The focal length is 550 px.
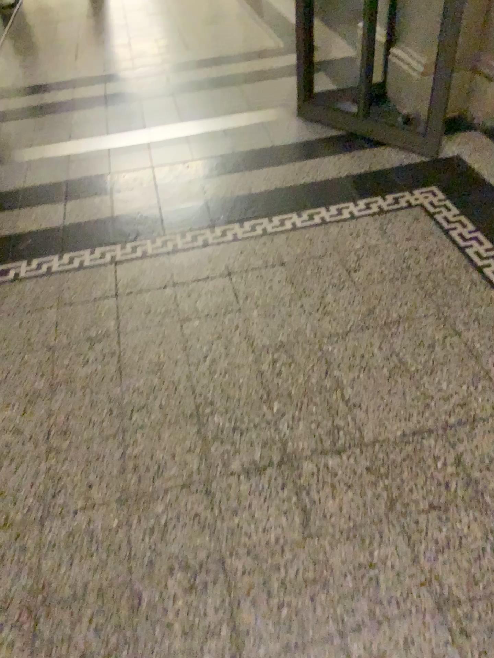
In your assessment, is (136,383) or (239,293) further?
(239,293)

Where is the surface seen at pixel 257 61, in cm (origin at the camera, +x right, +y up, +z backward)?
(8, 171, -360)

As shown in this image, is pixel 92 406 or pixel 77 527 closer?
pixel 77 527

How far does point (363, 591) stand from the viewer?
1.12 metres

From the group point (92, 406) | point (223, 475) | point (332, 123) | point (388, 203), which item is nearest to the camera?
point (223, 475)

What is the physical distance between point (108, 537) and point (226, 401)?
0.46 metres

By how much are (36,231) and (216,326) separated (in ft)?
3.34

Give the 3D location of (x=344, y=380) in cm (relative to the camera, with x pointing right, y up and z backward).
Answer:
(28, -16, -153)

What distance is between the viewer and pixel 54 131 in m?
3.04

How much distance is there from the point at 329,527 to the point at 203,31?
4034 millimetres

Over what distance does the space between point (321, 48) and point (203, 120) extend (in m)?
1.22

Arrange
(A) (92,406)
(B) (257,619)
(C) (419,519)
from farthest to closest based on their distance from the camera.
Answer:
(A) (92,406)
(C) (419,519)
(B) (257,619)

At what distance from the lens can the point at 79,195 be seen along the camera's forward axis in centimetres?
246

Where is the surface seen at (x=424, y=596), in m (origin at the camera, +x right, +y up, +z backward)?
(0.36, -0.55, -1.10)

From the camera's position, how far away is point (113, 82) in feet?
11.7

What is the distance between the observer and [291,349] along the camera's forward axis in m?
1.64

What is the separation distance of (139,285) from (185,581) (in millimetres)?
1057

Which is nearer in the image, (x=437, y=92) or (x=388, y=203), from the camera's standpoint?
(x=388, y=203)

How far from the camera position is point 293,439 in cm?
141

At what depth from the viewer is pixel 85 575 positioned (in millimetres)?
1188

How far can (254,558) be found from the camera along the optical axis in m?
1.18

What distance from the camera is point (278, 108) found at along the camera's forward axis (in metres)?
3.03

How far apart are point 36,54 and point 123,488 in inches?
156
